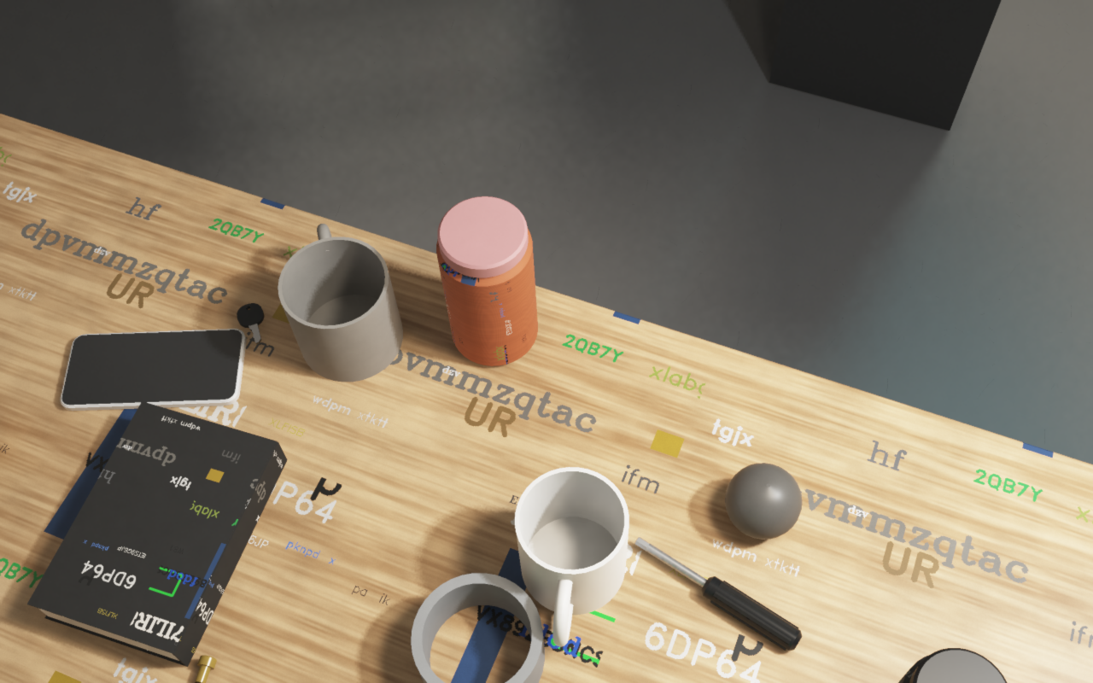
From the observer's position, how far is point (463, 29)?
2.303 metres

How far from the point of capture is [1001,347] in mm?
1898

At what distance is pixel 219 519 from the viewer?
878mm

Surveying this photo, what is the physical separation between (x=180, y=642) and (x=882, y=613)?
507mm

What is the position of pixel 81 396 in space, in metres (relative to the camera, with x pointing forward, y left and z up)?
(0.965, 0.382, -0.045)

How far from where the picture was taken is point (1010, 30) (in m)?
2.258

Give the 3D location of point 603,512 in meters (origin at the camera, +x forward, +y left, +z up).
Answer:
(0.874, -0.042, -0.127)

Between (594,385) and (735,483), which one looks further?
(594,385)

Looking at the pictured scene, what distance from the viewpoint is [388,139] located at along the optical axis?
216.4cm

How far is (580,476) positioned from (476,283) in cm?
16.2

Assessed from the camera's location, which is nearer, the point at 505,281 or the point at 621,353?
the point at 505,281

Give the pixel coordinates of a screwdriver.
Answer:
(735,603)

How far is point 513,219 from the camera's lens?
2.872 ft

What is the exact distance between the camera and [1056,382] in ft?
6.110

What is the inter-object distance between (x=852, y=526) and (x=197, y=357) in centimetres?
54.7

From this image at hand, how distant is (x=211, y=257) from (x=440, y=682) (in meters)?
0.454

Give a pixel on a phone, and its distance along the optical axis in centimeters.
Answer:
(154, 370), 97.6 centimeters

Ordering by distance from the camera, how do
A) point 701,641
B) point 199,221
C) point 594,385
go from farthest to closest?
point 199,221 > point 594,385 > point 701,641

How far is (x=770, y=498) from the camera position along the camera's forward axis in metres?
0.851
